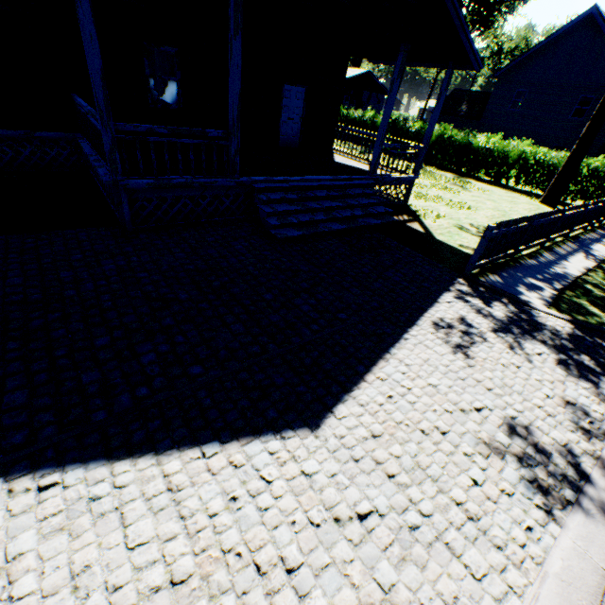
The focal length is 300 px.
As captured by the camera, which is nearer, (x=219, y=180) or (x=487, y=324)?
(x=487, y=324)

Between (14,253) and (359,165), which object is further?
(359,165)

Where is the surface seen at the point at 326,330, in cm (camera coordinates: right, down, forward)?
(38, 44, 478)

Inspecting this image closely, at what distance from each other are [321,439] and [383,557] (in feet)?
3.52

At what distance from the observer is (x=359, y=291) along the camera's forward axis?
19.4 feet

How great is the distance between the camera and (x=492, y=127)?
29.4m

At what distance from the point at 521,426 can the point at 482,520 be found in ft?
4.87

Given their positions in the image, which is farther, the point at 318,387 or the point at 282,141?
the point at 282,141

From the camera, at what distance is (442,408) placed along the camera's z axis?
374cm

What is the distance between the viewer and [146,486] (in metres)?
2.62

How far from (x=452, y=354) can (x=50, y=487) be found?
4947 mm

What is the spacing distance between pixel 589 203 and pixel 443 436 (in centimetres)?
1208

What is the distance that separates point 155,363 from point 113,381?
0.47 meters

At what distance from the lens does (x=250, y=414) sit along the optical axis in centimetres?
335

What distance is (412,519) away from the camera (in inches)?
105

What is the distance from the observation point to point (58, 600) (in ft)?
6.51

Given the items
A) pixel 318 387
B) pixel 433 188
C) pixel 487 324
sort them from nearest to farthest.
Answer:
1. pixel 318 387
2. pixel 487 324
3. pixel 433 188

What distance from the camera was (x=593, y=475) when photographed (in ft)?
10.9

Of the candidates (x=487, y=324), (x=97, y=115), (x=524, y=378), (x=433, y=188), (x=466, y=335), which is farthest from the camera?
(x=433, y=188)

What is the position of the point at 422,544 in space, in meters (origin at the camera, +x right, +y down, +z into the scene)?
(1.00, 2.03, 2.53)

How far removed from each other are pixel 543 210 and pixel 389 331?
600 inches

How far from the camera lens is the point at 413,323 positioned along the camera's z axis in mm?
5246

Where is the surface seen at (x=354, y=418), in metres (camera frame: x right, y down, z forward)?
(0.60, 1.33, 3.47)
